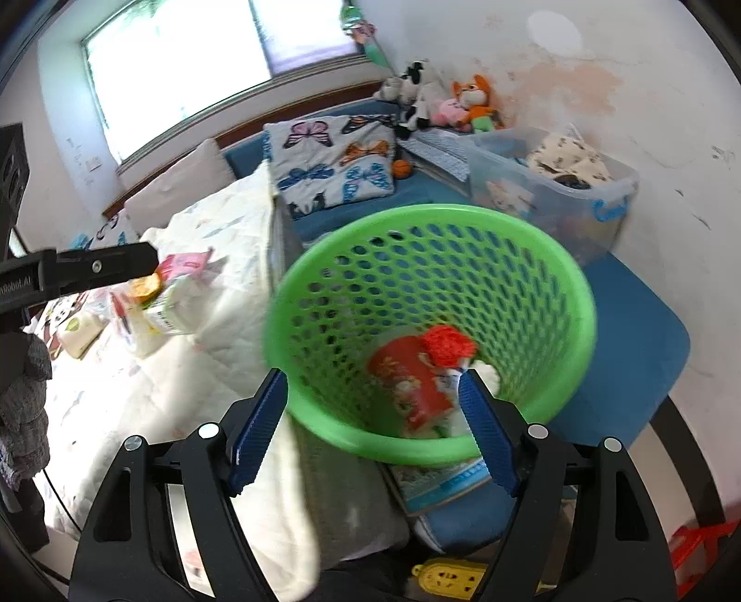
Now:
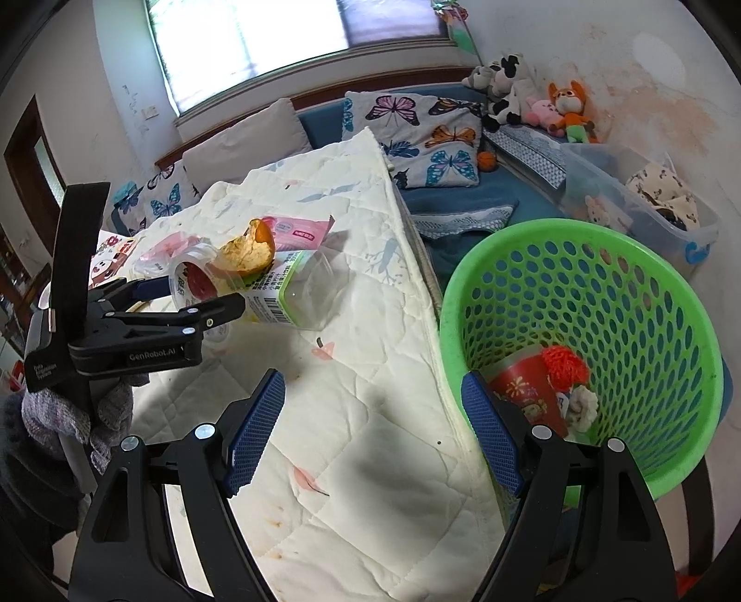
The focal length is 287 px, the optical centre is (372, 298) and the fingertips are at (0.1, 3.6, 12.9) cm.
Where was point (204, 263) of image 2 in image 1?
[119, 293]
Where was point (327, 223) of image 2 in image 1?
[208, 252]
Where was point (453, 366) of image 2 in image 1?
[273, 347]
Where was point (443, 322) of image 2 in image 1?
[271, 313]
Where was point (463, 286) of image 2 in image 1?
[292, 282]
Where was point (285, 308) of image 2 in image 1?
[171, 319]
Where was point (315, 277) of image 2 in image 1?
[191, 293]
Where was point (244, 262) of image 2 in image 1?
[147, 290]
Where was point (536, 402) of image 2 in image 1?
[407, 379]
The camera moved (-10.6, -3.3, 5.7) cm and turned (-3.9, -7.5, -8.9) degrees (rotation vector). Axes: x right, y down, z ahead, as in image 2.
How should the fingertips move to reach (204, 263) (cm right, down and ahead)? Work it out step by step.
Match in image 1: (119, 293)
Lens distortion: too large to triangulate
Estimated depth ≈ 18.4 cm
Right of the camera ≈ -12.4 cm
Down from the camera ≈ -2.6 cm
Offset = (right, down, depth) - fingertips = (-12.4, -2.6, 18.4) - (0.1, 3.6, 12.9) = (-12.5, -6.2, 5.5) cm
Between the fingers? no
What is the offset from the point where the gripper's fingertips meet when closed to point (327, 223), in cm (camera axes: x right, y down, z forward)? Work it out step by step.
Match in image 1: (208, 252)
Lens distortion: too large to triangulate
Estimated depth ≈ 27.6 cm
Right of the camera ≈ -4.5 cm
Down from the camera ≈ -7.5 cm
Offset = (right, down, depth) - fingertips = (-4.5, -7.5, 27.6) - (0.1, 3.6, 12.9) = (-4.6, -11.1, 14.7) cm
Between the fingers? no
